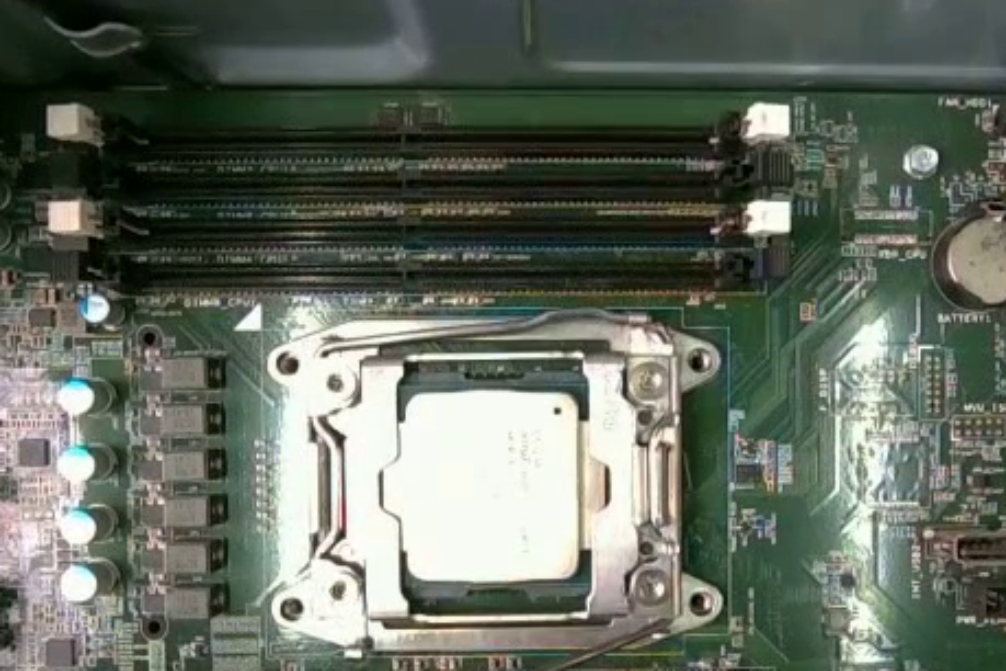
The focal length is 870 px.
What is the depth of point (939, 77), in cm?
19.7
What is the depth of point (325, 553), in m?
0.195
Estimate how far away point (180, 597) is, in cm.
19.2
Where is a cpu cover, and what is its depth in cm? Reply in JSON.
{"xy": [649, 479], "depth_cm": 19.5}
